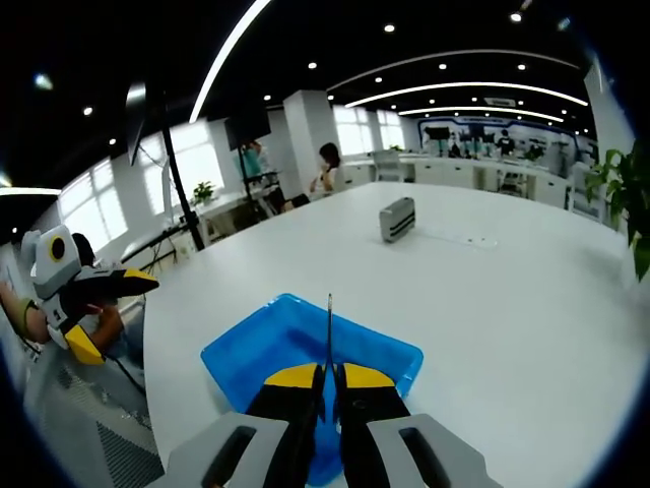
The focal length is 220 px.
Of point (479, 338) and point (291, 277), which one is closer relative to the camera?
point (479, 338)

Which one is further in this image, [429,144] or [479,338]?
[429,144]

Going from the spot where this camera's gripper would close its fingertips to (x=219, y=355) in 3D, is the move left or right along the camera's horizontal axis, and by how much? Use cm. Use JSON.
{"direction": "left", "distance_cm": 11.1}

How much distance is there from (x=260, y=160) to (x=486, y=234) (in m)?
1.835

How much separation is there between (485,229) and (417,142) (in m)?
6.894

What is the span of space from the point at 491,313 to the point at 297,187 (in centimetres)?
482.0

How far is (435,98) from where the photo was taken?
13.136 ft

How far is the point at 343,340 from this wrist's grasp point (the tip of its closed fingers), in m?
0.064

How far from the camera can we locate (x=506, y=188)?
2880mm

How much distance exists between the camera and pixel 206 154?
131.05 inches

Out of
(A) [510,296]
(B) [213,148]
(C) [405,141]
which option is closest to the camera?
(A) [510,296]

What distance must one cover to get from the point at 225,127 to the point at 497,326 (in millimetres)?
2262

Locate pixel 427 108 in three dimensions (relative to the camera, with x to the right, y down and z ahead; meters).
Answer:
(2.895, -4.423, 4.590)

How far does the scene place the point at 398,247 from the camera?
1.311ft

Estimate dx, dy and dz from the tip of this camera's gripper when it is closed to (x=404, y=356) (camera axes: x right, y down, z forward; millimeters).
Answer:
(53, 10, 16)

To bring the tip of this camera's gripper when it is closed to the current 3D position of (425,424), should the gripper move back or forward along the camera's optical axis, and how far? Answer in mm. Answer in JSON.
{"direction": "back", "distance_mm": 79}

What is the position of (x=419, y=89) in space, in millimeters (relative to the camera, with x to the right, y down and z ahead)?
(2200, -4057, 3552)

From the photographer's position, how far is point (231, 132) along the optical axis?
1.567m

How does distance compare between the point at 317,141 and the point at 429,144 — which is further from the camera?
the point at 429,144

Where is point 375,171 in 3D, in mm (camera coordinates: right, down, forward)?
(707, -1319, 2941)

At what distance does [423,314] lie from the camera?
0.773ft

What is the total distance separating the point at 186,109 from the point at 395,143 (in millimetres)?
5577

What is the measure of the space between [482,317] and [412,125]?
7.299m

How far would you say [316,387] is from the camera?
0.255ft

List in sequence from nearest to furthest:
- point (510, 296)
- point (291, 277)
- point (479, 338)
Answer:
point (479, 338) < point (510, 296) < point (291, 277)

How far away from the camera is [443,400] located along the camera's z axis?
5.37 inches

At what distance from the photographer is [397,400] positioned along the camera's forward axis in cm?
6.4
